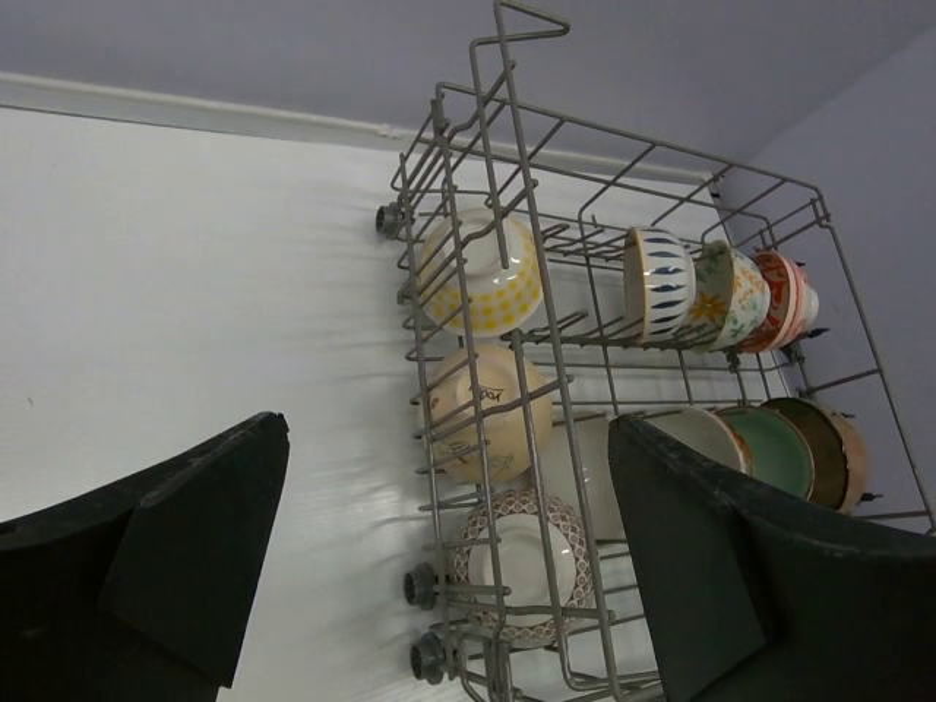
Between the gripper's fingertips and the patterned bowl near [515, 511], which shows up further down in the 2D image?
the patterned bowl near [515, 511]
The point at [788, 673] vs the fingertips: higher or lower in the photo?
lower
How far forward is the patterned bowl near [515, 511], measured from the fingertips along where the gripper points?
9.4 centimeters
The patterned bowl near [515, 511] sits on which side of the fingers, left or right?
right
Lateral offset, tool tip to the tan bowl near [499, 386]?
right 2.6 centimeters
